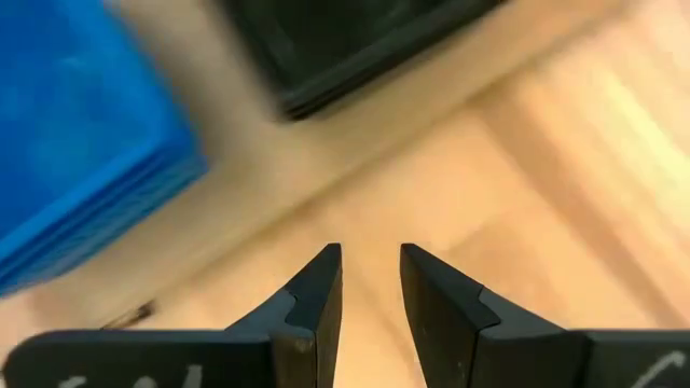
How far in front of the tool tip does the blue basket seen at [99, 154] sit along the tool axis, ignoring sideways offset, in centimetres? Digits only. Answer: 7.5
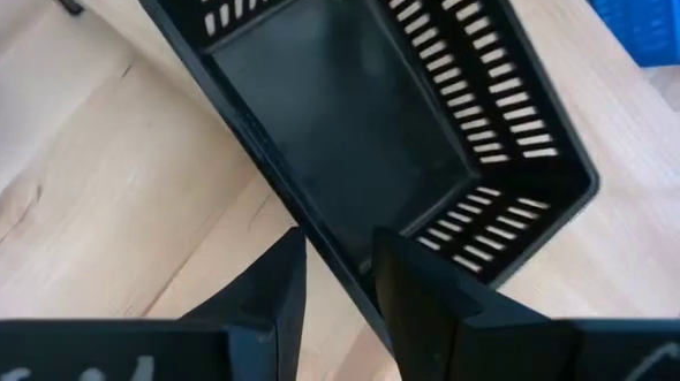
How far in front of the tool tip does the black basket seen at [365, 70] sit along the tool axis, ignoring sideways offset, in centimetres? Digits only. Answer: 10.6
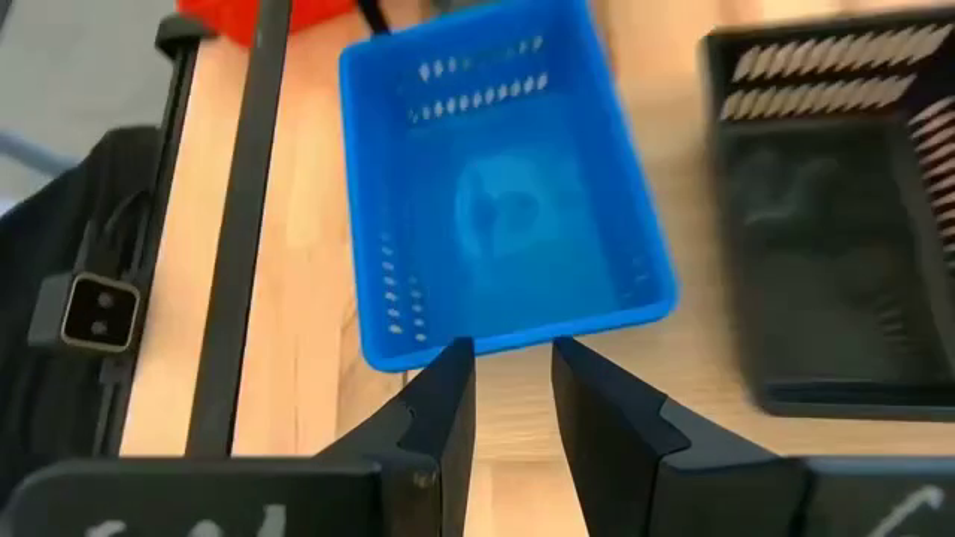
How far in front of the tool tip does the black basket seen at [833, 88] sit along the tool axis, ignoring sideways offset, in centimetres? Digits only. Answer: 13.8
